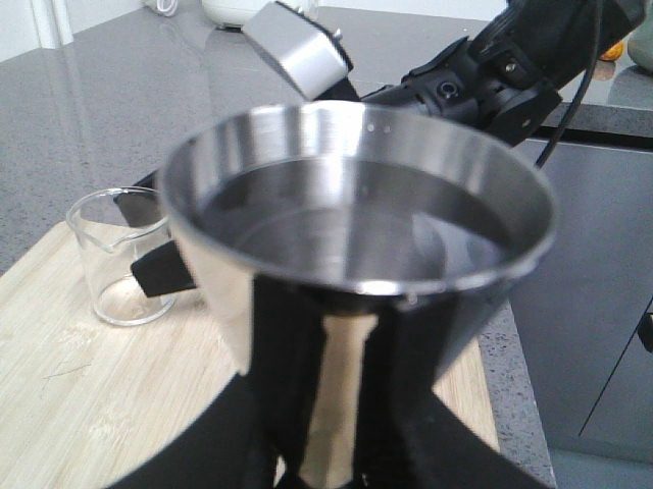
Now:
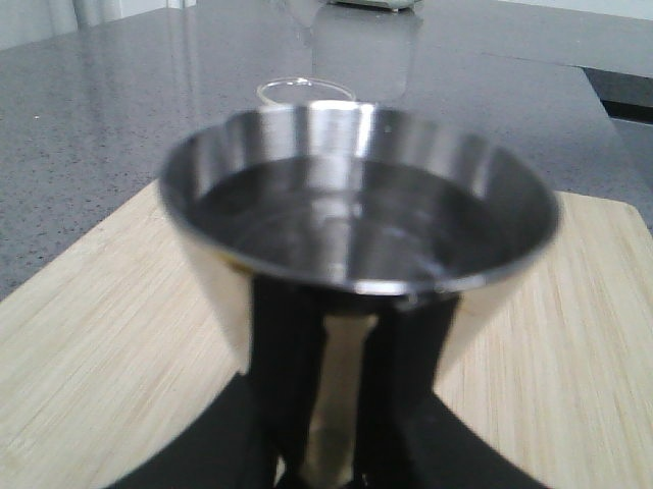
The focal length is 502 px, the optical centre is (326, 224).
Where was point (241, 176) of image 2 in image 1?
moved
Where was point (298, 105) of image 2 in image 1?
moved
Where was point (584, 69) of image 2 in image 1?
hidden
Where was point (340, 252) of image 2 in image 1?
moved
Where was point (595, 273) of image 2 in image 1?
hidden
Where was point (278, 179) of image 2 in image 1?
moved
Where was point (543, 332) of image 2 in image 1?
hidden
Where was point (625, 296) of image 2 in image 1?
hidden
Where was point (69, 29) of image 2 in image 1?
out of view
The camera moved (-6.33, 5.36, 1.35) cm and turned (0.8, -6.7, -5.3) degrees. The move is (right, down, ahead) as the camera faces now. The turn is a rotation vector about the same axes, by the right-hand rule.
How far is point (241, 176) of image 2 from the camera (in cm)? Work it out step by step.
Same point in image 1: it moved, so can't triangulate
Depth ≈ 10.3 cm
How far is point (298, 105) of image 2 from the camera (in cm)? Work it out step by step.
Same point in image 1: it moved, so can't triangulate
Depth ≈ 10.8 cm
